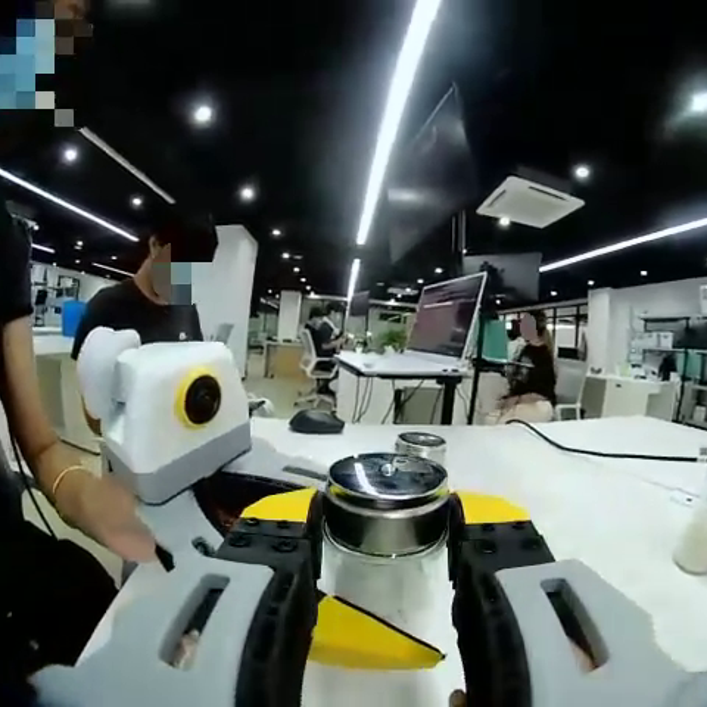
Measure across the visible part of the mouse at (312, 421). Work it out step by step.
Real size ≈ 9.7 cm
Endpoints: (290, 421), (343, 421)
Size in the image = 343 - 290 = 53 px
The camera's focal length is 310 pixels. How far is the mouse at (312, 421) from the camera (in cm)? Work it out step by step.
Depth = focal length · real size / size in the image = 310 · 9.7 / 53 = 56.7 cm
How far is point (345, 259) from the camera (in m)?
5.654
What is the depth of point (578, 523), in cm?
24.9
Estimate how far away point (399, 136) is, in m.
2.385
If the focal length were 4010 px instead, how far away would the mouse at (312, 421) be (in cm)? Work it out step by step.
Depth = focal length · real size / size in the image = 4010 · 9.7 / 53 = 733.9 cm
